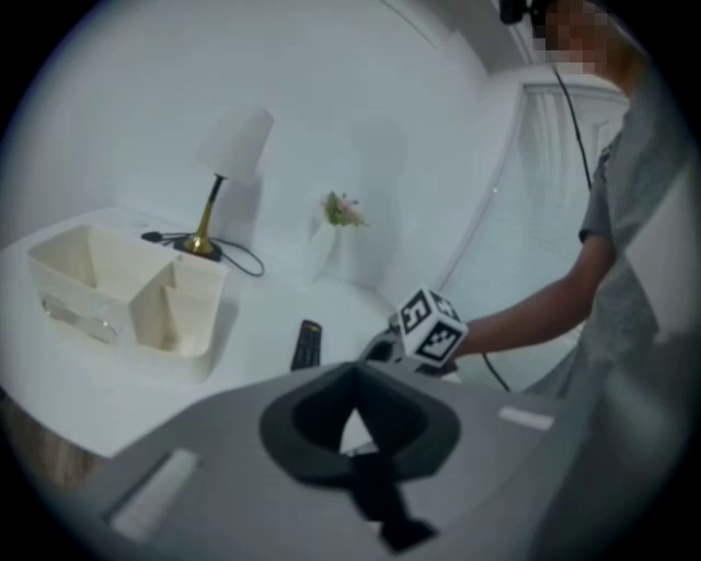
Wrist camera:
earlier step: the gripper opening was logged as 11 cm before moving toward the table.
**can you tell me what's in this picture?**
a fisheye view of a white table with a cream divided organizer, a lamp, a black remote and flowers in a white vase, with a person in a grey t-shirt standing on the right.

**What depth would a depth sensor at the camera report for pixel (286, 209)?**
~0.530 m

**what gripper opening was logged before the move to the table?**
11 cm

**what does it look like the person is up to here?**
handling things on a table with a gripper

**What's the camera depth reading for the black remote control at (307, 342)?**
~0.280 m

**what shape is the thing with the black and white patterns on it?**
it's shaped like a cube, with flat square-looking faces.

**Could you estimate how far pixel (200, 273) is from the camera?**
~0.162 m

